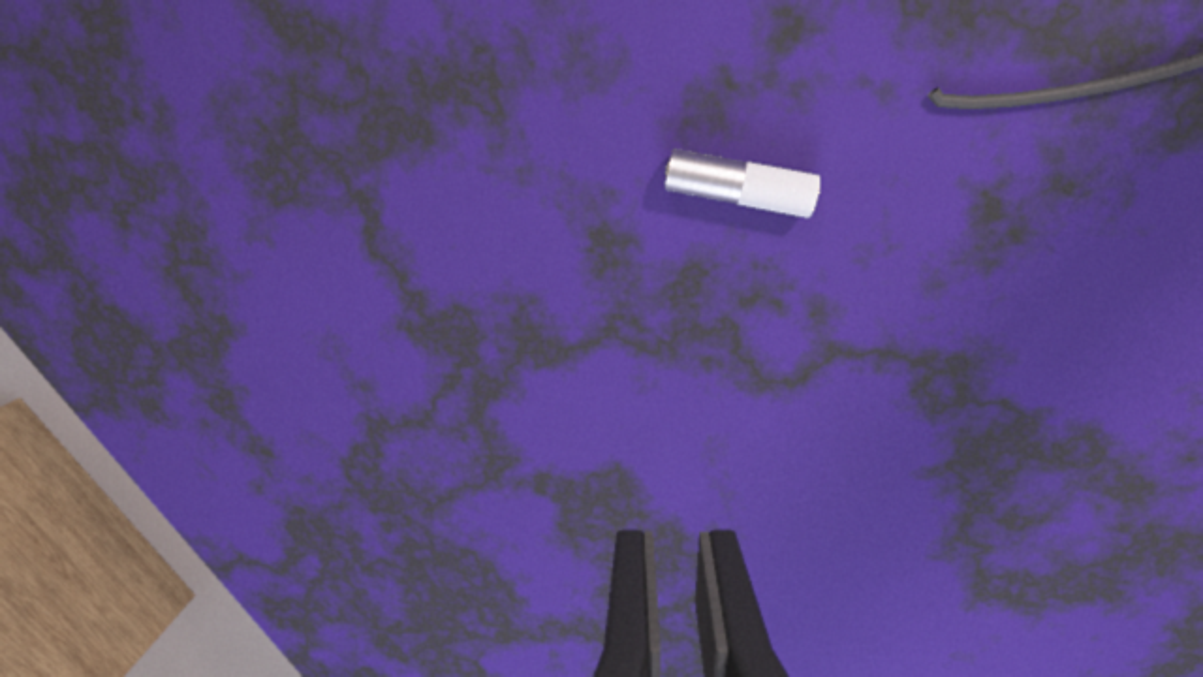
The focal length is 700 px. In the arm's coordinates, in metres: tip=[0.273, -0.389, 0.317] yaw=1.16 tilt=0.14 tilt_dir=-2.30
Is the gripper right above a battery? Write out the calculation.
Battery: pixel (741, 183)
Spot straight below the gripper: (703, 221)
Error right in the image ≈ 0.015 m
Error up in the image ≈ 0.023 m
Image right, in the arm's axes = (cos(yaw), sin(yaw)) = (cos(1.16), sin(1.16)) = (0.399, 0.917)
Image up, in the arm's axes = (-sin(yaw), cos(yaw)) = (-0.917, 0.399)
Move = error right * image right + error up * image up = 0.015 * (0.399, 0.917) + 0.023 * (-0.917, 0.399) = (-0.015, 0.023) m
Target = tip + move = (0.273, -0.389) + (-0.015, 0.023) = (0.258, -0.366) m
Length of the move = sqrt((-0.015)^2 + 0.023^2) = 0.027 m
Lined up (within 0.02 m)? 0.027 >= 0.02, so no
